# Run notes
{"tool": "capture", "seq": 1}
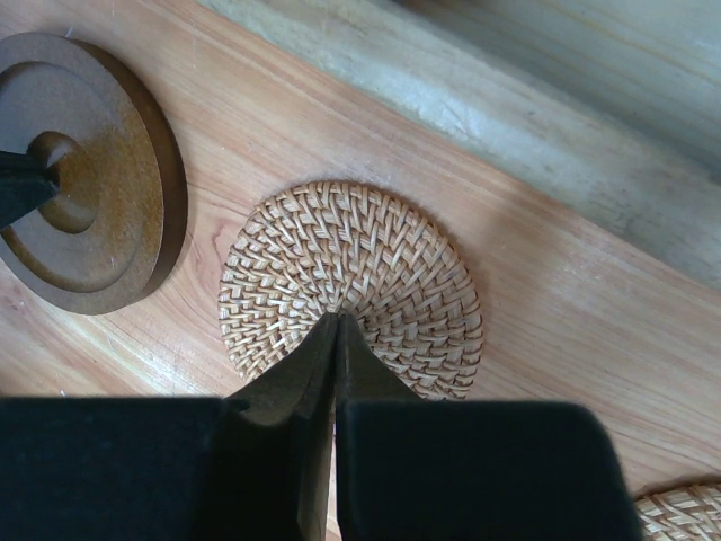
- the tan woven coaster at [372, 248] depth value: 0.141 m.
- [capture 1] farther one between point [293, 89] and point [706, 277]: Point [293, 89].
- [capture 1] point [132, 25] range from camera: 0.153 m.
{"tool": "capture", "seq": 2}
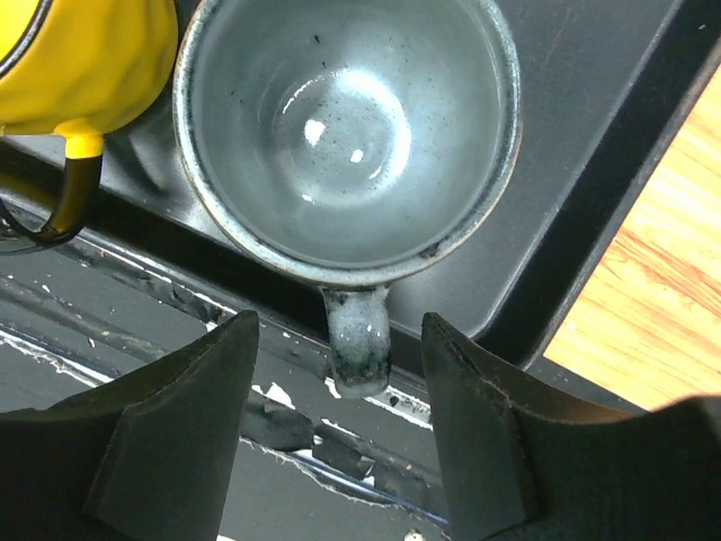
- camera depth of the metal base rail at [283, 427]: 0.207 m.
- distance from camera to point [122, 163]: 0.178 m.
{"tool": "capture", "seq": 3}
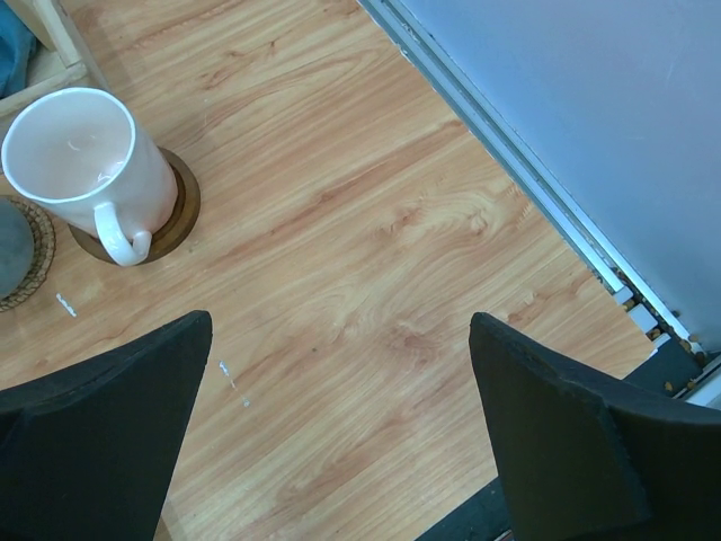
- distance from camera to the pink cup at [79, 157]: 0.335 m.
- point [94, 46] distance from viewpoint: 0.429 m.
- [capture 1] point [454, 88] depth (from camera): 0.076 m.
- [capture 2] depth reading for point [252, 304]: 0.174 m.
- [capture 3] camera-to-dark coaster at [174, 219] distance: 0.360 m.
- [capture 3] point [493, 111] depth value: 0.420 m.
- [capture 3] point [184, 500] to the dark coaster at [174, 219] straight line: 0.214 m.
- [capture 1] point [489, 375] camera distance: 0.143 m.
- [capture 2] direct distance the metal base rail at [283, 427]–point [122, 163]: 0.136 m.
